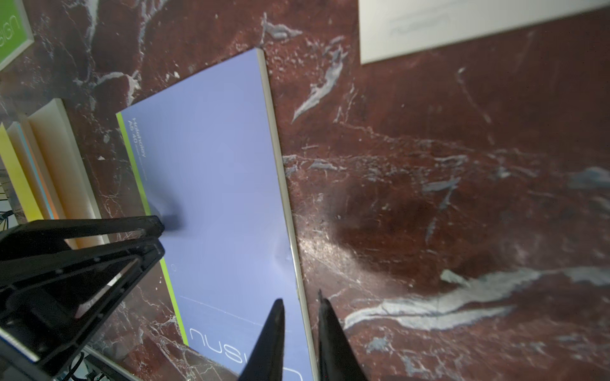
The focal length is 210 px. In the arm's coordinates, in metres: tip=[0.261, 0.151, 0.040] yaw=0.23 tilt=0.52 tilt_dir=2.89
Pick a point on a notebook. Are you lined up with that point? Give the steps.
Notebook: pixel (202, 142)
Where the gripper would land: (326, 270)
Gap right in the image ≈ -0.089 m
Gap up in the image ≈ 0.066 m
Image right, in the arm's axes = (cos(yaw), sin(yaw)) = (cos(0.23), sin(0.23)) = (0.974, 0.228)
Image up, in the arm's axes = (-sin(yaw), cos(yaw)) = (-0.228, 0.974)
Move = gap right × image right + gap up × image up = -0.089 × (0.974, 0.228) + 0.066 × (-0.228, 0.974) = (-0.102, 0.044) m
Goal = tip + move = (0.261, 0.151) + (-0.102, 0.044) = (0.159, 0.195) m
Length of the move = √((-0.102)² + 0.044²) = 0.111 m
Lined up (within 0.02 m)? 0.111 ≥ 0.02, so no
